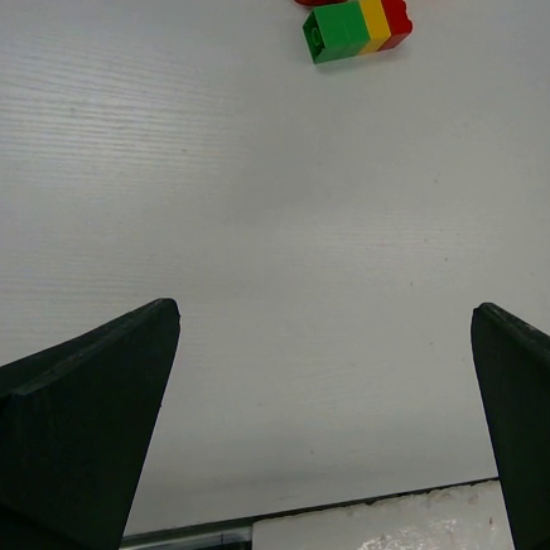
Input: Taking depth into account, what's the distance between the yellow brick near (376, 23) and the green brick near (334, 29) (centimetres)? Digits only.
Output: 3.6
Input: Quick one: is the green brick near (334, 29) under 2.6 cm wide? True or false?
Output: false
Input: Say the depth of the yellow brick near (376, 23). Use centimetres. Digits only.
Output: 37.7
